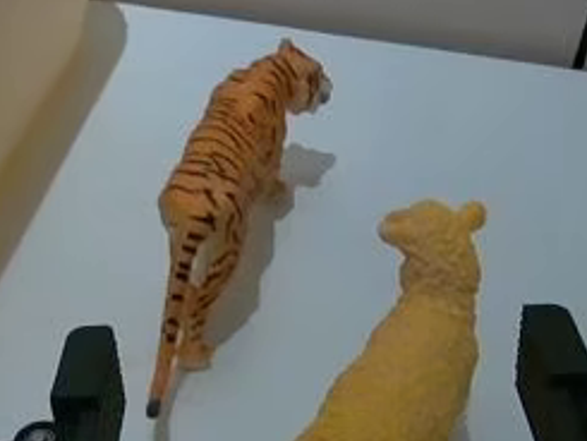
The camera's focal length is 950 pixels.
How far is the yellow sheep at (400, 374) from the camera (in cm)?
21.4
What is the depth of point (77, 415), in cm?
15.7
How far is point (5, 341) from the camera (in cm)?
27.2
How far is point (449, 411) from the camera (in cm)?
20.5
